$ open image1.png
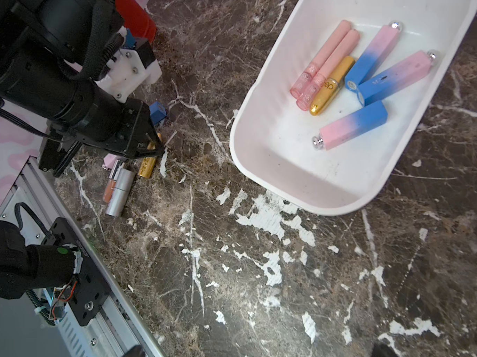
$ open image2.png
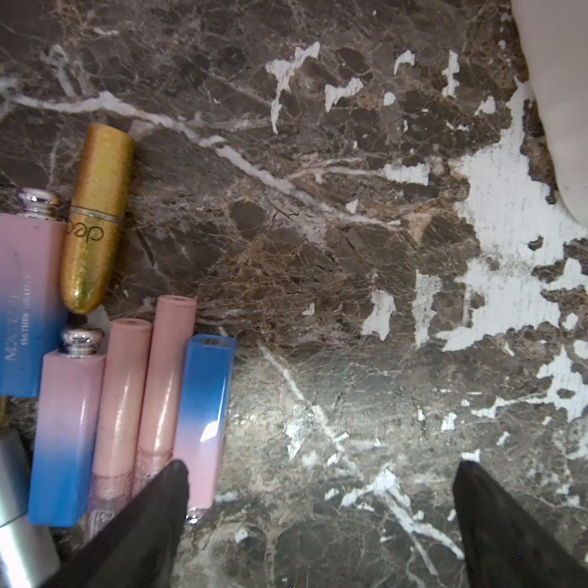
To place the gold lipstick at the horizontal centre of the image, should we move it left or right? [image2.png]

right

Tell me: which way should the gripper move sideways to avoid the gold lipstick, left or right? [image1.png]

left

